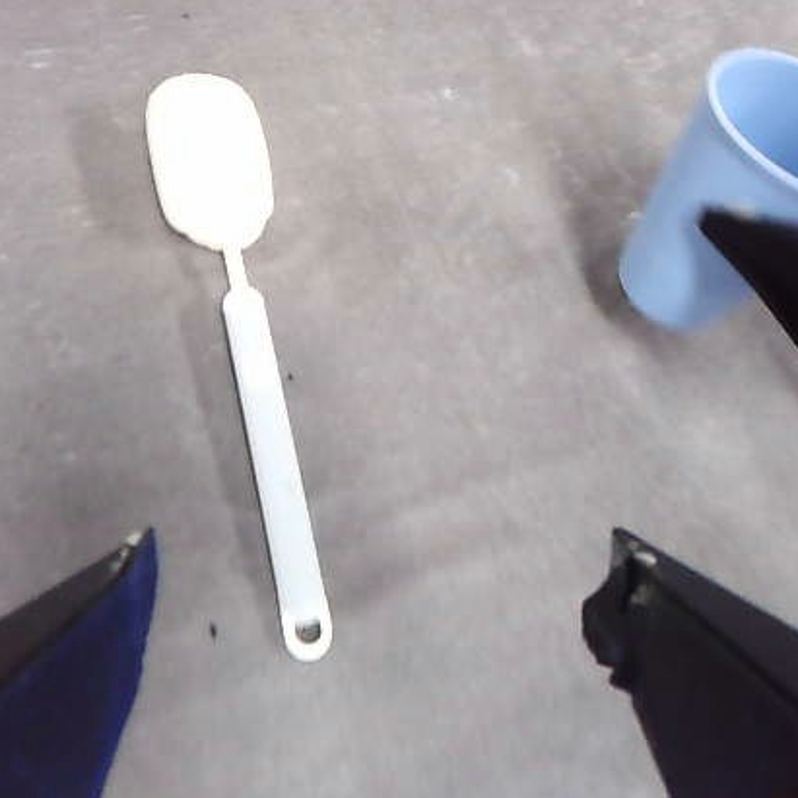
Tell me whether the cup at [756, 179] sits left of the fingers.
no

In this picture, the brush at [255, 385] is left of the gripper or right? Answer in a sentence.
For alignment with the brush at [255, 385], the direction of travel is left.

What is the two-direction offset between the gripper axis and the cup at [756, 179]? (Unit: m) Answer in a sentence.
Aligning the claw with the cup at [756, 179] in the gripper frame takes 0.146 m to the right and 0.026 m up.

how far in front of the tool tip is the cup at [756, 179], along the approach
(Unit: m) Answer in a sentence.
Depth-wise, along the approach, the cup at [756, 179] lies in front of the fingers by 0.236 m.

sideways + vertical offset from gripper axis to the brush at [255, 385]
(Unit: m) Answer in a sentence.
The alignment correction needed for the brush at [255, 385] in the tool frame is 0.055 m to the left and 0.063 m down.

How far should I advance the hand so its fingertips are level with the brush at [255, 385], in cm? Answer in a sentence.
Along the gripper's pointing direction, the brush at [255, 385] lies ahead of the fingertips by 24.5 cm.

